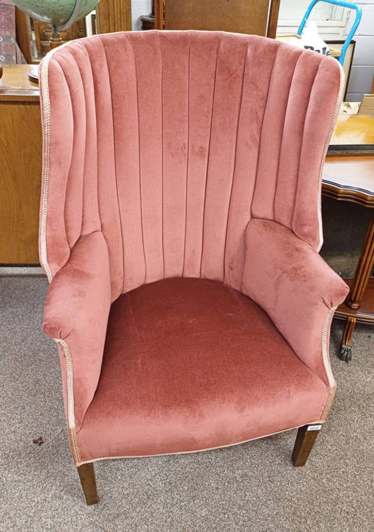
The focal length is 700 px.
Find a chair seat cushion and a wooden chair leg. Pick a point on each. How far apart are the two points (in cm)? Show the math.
Chair seat cushion: pixel (193, 374), depth ≈ 161.3 cm
Wooden chair leg: pixel (88, 483), depth ≈ 167.1 cm
Offset across the image ≈ 36.7 cm
Depth offset = 167.1 - 161.3 = 5.8 cm
Distance = √(offset across the image² + depth offset²) = √(36.7² + 5.8²) = 37.2 cm
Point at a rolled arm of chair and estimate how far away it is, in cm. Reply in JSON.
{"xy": [80, 320], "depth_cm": 150.9}
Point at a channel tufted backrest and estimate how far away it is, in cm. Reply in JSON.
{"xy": [181, 148], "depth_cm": 182.4}
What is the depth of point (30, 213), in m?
2.317
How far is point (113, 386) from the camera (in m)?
1.579
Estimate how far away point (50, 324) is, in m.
1.471
